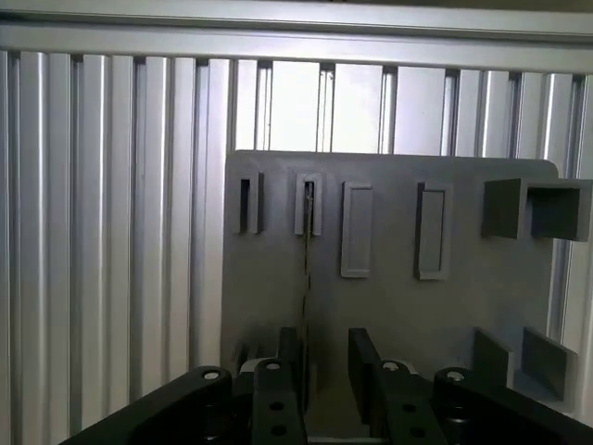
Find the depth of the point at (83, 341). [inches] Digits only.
9
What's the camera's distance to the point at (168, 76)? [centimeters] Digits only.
23
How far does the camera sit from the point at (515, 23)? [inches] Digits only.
9
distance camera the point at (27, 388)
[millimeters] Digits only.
242
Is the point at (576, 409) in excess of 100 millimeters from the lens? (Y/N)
Y.
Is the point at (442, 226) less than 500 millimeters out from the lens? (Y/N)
Y.
